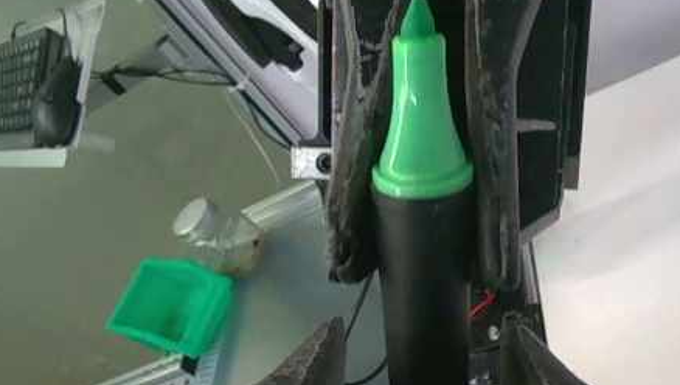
1. Could you estimate how far the spot at pixel (76, 176) is from the camera?
The camera sees the spot at pixel (76, 176) at a depth of 130 cm.
2. Could you estimate how far the spot at pixel (185, 92) is from the camera?
The camera sees the spot at pixel (185, 92) at a depth of 108 cm.
3. Could you estimate how far the spot at pixel (14, 287) is from the camera?
The camera sees the spot at pixel (14, 287) at a depth of 159 cm.
4. Could you estimate how far the spot at pixel (31, 364) is from the camera?
The camera sees the spot at pixel (31, 364) at a depth of 178 cm.
5. Could you estimate how far the spot at pixel (151, 148) is from the camera?
The camera sees the spot at pixel (151, 148) at a depth of 121 cm.
6. Could you estimate how far the spot at pixel (494, 5) is from the camera?
The camera sees the spot at pixel (494, 5) at a depth of 13 cm.
